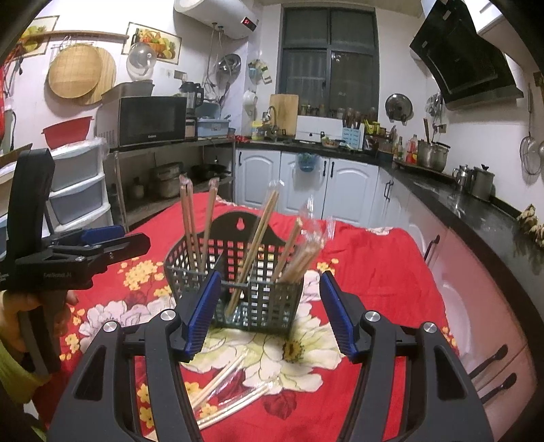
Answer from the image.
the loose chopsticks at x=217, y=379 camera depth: 19.9 cm
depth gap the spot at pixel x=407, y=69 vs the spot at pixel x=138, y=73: 42.6 cm
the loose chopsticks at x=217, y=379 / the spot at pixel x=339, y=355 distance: 16.5 cm
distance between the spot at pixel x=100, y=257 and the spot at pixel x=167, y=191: 122.4 cm
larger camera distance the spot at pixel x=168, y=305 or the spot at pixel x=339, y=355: the spot at pixel x=168, y=305
